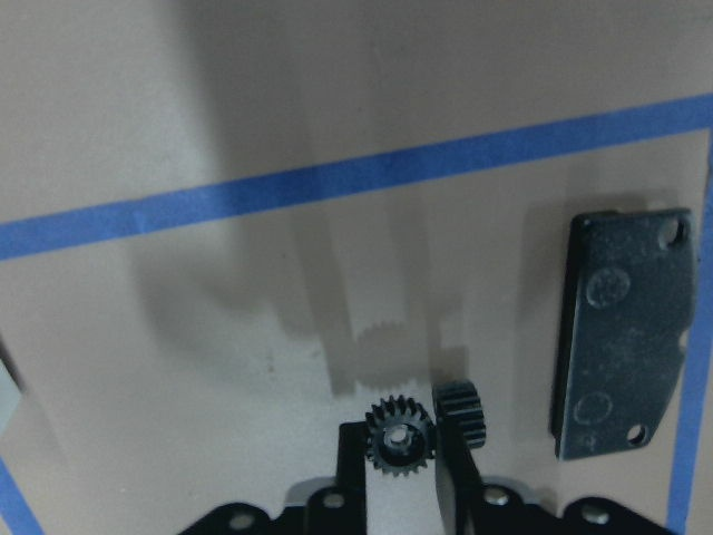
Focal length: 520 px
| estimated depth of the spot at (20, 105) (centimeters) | 12.8 |
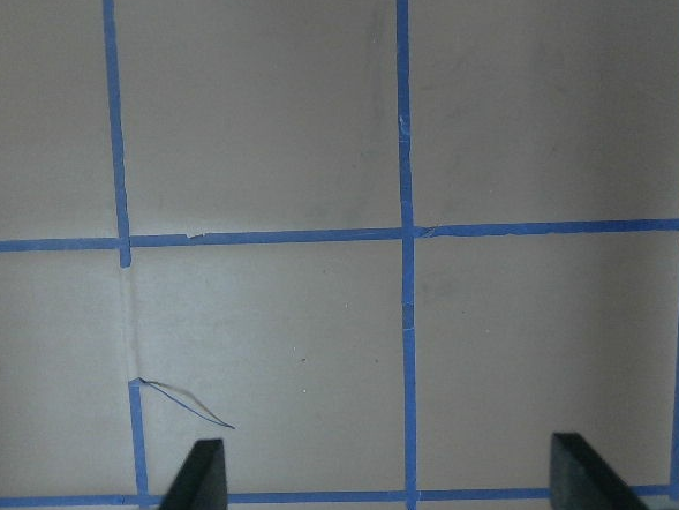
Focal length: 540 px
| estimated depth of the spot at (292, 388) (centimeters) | 48.0 |
